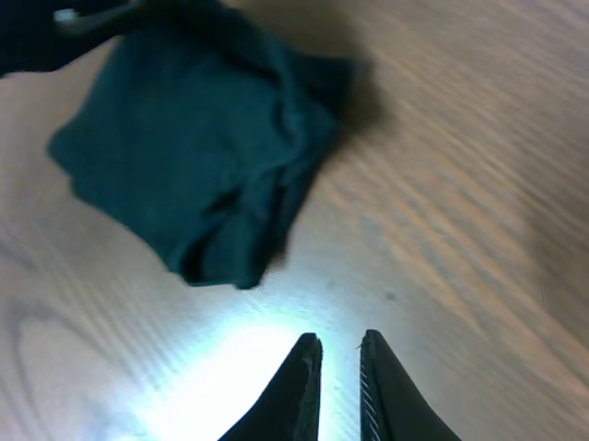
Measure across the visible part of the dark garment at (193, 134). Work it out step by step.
Real span ~ 17.6 cm
Edge pixels: (93, 85), (307, 191)
Apparent span = sqrt((307 - 93)**2 + (191 - 85)**2) = 239 px
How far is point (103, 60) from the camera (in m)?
0.330
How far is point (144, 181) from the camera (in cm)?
27.4
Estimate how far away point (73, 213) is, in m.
0.311
